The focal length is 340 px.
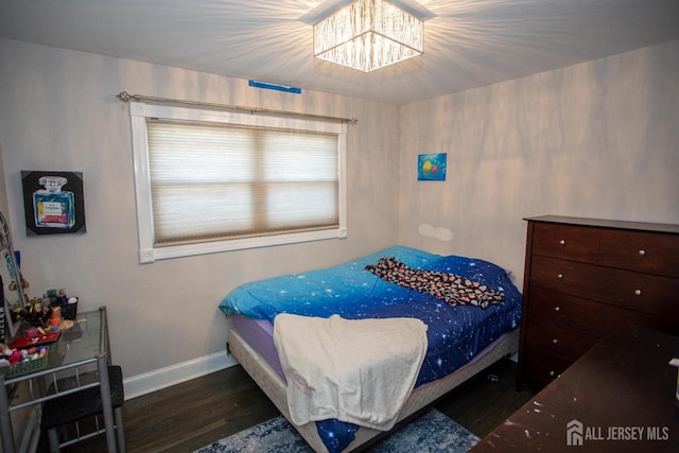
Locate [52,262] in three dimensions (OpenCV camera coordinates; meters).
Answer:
(-1.86, 0.23, 2.19)

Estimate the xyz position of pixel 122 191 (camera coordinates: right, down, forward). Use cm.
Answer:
(-153, -25, 238)

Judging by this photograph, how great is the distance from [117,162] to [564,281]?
3.15m

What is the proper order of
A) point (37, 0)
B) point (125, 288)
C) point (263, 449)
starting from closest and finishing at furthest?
point (37, 0) < point (263, 449) < point (125, 288)

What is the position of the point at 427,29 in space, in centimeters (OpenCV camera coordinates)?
(48, -109, 185)

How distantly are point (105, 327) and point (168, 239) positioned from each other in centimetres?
77

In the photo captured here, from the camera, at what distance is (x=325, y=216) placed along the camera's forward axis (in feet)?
11.2

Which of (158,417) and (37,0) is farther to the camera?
(158,417)

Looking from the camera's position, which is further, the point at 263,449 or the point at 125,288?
the point at 125,288

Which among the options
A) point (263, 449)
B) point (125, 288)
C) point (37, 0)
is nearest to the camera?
point (37, 0)

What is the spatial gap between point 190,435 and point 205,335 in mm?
808

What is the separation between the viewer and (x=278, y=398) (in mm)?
2092

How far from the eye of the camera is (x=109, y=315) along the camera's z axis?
240 cm

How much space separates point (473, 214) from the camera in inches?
126

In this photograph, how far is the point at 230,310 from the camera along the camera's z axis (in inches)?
107

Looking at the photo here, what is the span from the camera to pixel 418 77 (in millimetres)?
2762

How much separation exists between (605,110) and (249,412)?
325 centimetres

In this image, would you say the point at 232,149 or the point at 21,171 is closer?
the point at 21,171

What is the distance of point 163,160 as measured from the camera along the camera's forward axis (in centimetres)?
252

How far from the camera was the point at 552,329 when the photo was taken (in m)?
2.32

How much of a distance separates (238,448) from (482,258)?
2496 millimetres

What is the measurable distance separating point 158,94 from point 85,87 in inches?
16.7

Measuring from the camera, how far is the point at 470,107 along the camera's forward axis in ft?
10.3
